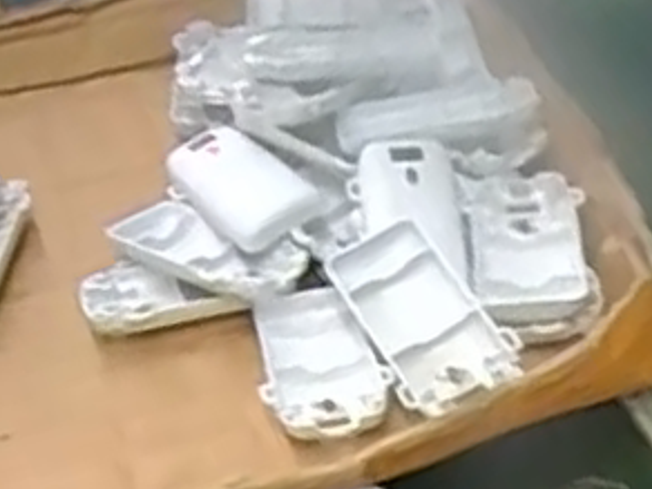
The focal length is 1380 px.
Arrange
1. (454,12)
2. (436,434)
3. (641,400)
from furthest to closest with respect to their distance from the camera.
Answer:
1. (454,12)
2. (641,400)
3. (436,434)

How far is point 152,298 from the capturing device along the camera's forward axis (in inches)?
24.61

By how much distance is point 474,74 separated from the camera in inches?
26.90

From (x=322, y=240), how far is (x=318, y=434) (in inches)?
4.33

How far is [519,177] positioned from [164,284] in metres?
0.169

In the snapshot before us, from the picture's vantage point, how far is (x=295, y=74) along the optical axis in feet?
2.177

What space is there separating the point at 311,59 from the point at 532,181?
0.412 feet

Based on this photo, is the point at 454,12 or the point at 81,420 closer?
the point at 81,420

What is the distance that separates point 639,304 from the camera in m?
0.523

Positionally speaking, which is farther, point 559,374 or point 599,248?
point 599,248

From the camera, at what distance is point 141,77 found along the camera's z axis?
77.0 centimetres

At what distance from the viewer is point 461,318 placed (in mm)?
565

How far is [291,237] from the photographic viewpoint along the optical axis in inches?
23.72

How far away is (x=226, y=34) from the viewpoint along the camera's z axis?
75.1 cm

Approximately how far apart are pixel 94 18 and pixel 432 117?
211 mm

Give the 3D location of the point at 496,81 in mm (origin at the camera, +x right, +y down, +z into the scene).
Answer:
(82, -79, 671)

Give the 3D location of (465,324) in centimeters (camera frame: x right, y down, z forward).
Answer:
(5.7, 3.3, 56.4)

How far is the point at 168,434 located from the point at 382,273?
0.367ft

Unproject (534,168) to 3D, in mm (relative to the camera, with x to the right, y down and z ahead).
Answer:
(95, -35, 634)

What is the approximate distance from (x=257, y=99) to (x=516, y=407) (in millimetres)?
226

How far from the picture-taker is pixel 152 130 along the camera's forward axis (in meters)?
0.768

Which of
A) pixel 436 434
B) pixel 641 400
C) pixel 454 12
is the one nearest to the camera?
pixel 436 434

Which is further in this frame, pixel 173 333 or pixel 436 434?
pixel 173 333
